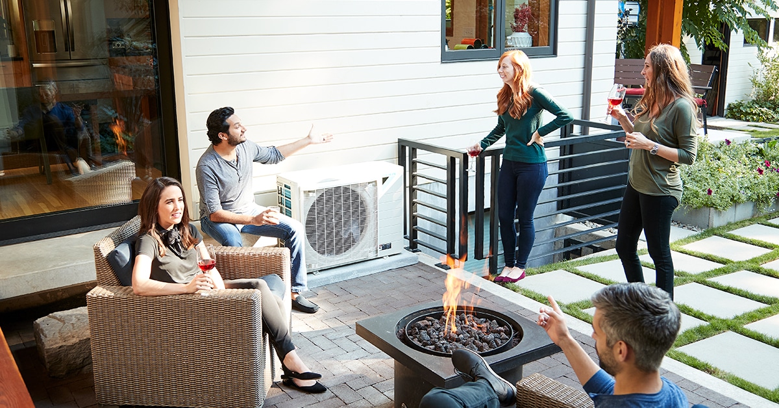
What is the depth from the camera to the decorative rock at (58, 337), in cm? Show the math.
Edges: (62, 310), (62, 377)
True size across the line of sight ≈ 33.3 cm
Size in the image = 377 - 310 = 67 px
Focal length ≈ 700 px
Distance = focal length · true size / size in the image = 700 · 33.3 / 67 = 347.9 cm
